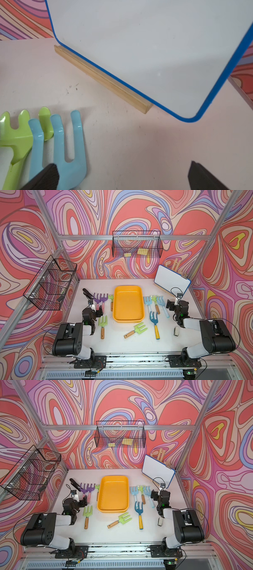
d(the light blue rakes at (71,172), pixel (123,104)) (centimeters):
11.9
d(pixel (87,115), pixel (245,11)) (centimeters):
21.4
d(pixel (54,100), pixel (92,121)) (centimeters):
8.0
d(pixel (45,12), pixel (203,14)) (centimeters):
39.7
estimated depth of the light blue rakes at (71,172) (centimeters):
17.0
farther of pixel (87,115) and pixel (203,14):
pixel (87,115)
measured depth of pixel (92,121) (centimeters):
22.2
